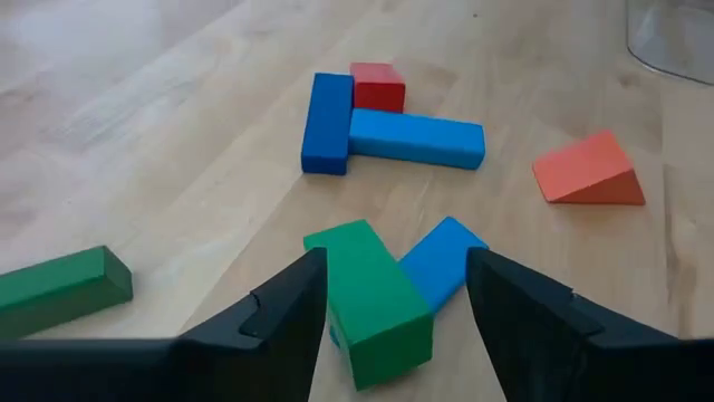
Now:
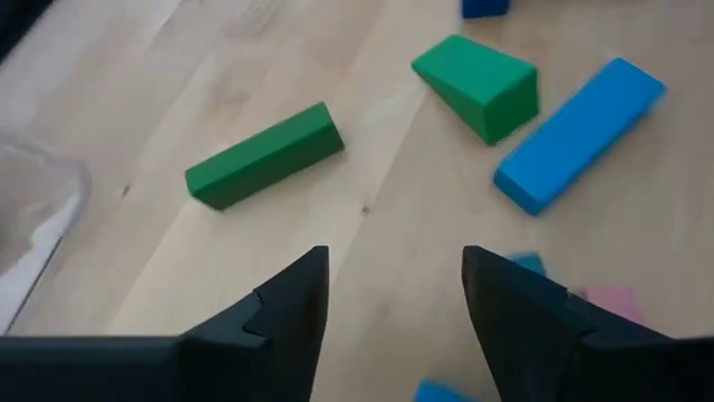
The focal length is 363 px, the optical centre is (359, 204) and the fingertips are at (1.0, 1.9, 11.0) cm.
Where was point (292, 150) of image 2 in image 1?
[40, 303]
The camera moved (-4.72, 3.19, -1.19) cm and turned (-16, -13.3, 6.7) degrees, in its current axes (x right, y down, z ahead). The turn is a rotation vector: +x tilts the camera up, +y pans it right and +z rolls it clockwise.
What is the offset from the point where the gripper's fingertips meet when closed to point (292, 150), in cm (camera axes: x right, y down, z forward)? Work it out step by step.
Same point in image 1: (40, 303)
Lens distortion: small
With the camera's turn undone = (40, 303) rotated by (16, 13.3, -6.7) degrees = (181, 218)
Shift in x = 181 − 292 = -111 px
Pixels from centre = 181 − 359 = -178 px
Depth = (focal length × move right − pixels from centre × move ahead) ÷ shift = (363 × (-4.72) − (-178) × (-1.19)) ÷ (-111) = (-1713.36 − 211.82) ÷ (-111) = -1925.18 ÷ (-111) = 17.3 cm
Right of the camera = (x − centre x) × depth ÷ focal length = (292 − 359) × 17.3 ÷ 363 = -3.2 cm
Down from the camera = (y − centre y) × depth ÷ focal length = (150 − 204) × 17.3 ÷ 363 = -2.6 cm
Offset = (right, down, depth) − fingertips = (-3.2, -2.6, 17.3) − (1.0, 1.9, 11.0) = (-4.2, -4.5, 6.3) cm
Is that point where the fingertips would close? no
